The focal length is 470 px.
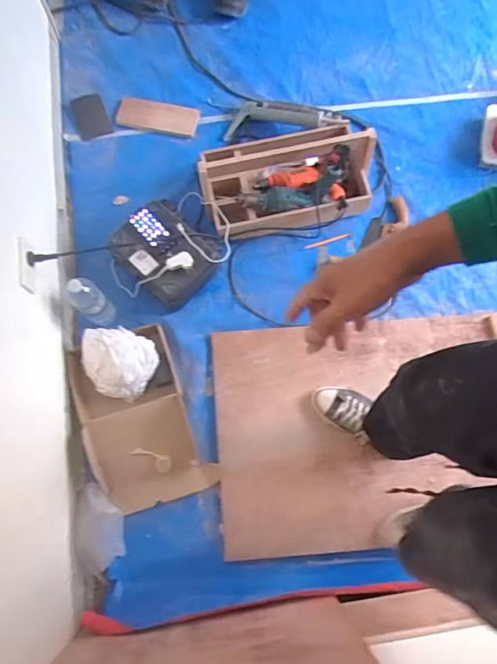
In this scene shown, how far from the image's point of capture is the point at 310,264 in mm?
1396

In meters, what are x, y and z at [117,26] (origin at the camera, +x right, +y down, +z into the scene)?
(-0.431, -1.003, 1.536)

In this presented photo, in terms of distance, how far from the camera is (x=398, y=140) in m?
1.540

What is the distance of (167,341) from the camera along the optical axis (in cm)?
132.4

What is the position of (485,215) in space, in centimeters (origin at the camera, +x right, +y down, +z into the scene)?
(20.6, -10.1, 40.5)

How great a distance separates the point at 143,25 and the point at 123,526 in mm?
1542

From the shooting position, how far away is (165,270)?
1.238 meters

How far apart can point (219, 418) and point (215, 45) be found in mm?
1239

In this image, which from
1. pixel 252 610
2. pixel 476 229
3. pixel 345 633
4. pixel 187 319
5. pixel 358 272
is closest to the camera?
pixel 476 229

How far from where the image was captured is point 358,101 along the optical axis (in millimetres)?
1543

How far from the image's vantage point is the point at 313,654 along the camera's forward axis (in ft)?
2.608

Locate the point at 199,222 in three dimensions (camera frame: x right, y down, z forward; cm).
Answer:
(-14.5, -32.3, 138.0)

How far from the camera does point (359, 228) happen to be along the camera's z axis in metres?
1.426

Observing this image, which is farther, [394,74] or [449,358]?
[394,74]

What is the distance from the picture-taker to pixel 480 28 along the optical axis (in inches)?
62.28

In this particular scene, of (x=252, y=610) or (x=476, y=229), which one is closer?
(x=476, y=229)

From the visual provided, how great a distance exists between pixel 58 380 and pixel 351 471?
0.805 metres

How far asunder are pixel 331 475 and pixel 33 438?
0.758m

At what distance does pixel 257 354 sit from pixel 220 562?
54.4cm

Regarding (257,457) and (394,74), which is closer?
(257,457)

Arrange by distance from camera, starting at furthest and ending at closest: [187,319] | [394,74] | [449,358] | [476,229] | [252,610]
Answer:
1. [394,74]
2. [187,319]
3. [252,610]
4. [449,358]
5. [476,229]

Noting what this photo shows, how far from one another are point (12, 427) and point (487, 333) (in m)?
1.283

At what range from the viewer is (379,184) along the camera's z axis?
1462 mm
